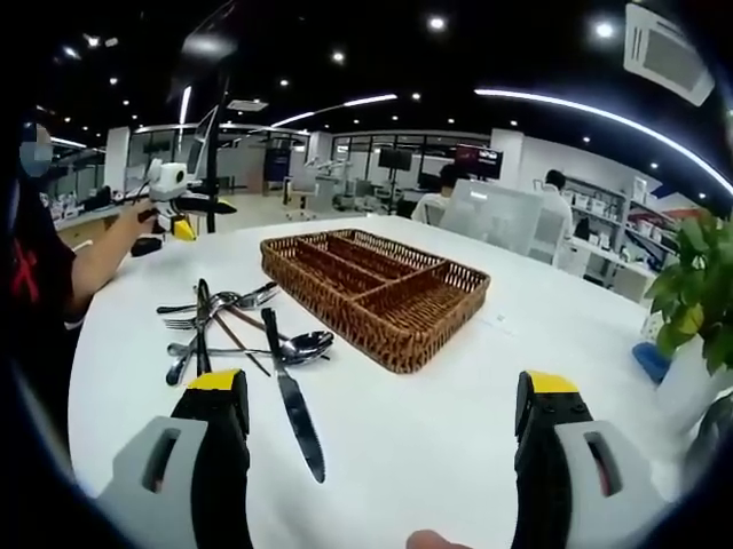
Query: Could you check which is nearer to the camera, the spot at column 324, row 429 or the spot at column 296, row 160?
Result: The spot at column 324, row 429, by the look of it.
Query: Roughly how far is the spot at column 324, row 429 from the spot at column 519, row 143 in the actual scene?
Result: The distance is about 531 cm.
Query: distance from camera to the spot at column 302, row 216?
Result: It's about 403 cm away.
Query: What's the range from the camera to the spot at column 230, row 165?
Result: Looks like 443 cm.
